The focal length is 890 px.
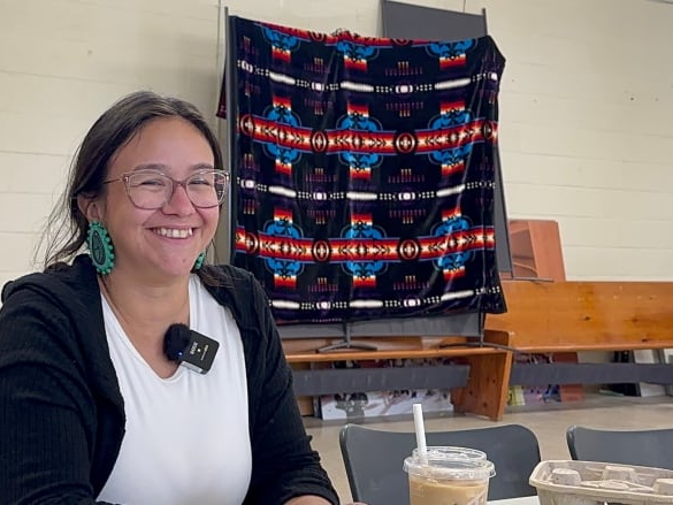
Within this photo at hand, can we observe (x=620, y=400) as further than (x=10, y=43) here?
Yes

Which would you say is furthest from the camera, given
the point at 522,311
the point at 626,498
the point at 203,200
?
the point at 522,311

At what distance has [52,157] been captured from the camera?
4826 millimetres

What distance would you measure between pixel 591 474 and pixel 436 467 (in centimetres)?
25

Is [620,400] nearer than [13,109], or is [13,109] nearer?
[13,109]

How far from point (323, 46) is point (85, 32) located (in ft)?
4.44

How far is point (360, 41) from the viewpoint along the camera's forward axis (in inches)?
207

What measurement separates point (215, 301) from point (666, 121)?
20.0 ft

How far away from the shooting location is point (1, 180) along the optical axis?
467cm

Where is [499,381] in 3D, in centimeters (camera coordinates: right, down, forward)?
(101, 80, 553)

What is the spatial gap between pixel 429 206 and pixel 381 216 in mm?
315

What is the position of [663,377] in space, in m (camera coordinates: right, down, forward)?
(2.33, 0.90, 6.42)

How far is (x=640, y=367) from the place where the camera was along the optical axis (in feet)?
20.7

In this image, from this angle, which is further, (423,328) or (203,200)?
(423,328)

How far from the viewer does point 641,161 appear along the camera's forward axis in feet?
22.5

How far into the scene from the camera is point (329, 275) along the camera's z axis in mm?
5146

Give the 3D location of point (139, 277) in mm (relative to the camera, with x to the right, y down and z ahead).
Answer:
(-341, 44, 1524)

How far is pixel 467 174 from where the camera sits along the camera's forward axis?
17.7ft

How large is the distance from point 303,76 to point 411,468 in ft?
13.4

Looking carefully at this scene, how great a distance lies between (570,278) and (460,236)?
4.96 ft

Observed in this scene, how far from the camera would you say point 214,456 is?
1.48 metres

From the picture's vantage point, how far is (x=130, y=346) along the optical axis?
146 centimetres

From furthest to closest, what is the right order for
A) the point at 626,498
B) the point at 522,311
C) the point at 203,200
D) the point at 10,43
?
1. the point at 522,311
2. the point at 10,43
3. the point at 203,200
4. the point at 626,498
